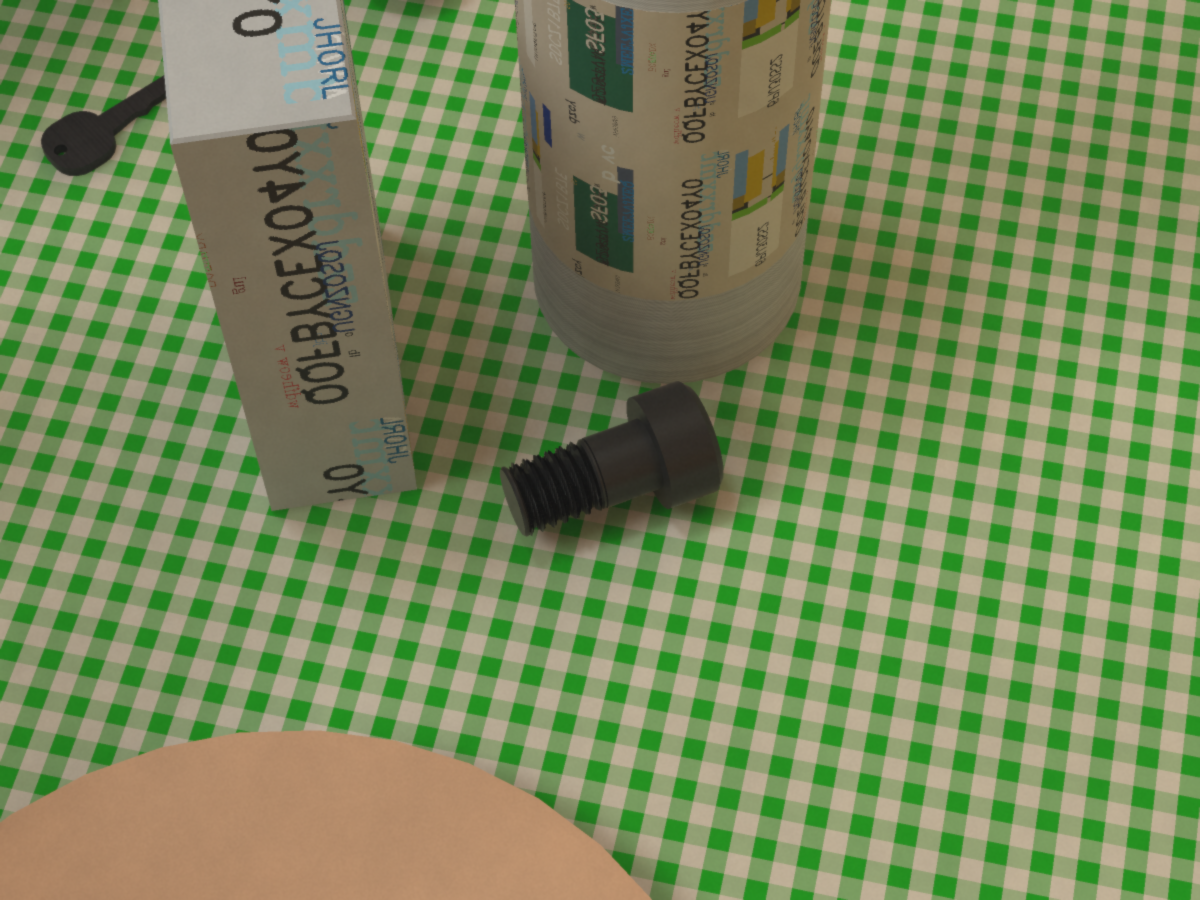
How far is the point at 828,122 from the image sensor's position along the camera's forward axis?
67.6cm

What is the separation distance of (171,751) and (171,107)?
166mm

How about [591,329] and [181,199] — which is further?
[181,199]

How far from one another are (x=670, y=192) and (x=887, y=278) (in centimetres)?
11.2

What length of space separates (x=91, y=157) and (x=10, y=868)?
0.730 feet

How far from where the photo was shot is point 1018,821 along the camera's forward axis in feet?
1.844

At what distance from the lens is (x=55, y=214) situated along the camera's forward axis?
2.173ft

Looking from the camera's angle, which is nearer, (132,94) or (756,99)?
(756,99)

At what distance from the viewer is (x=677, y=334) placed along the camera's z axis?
0.609 meters

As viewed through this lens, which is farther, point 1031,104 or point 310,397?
point 1031,104

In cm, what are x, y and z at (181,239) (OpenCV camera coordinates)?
(-12.0, -6.0, 65.7)

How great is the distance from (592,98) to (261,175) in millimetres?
86

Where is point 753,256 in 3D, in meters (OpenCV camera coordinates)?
(0.040, -0.050, 0.589)

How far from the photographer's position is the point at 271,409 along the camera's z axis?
0.568 m

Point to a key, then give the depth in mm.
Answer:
(96, 131), 673 mm

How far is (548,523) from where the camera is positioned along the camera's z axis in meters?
0.595

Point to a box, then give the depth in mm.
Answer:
(290,239), 511 mm

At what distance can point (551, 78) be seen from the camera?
540 mm

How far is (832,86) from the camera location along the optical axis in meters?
0.683
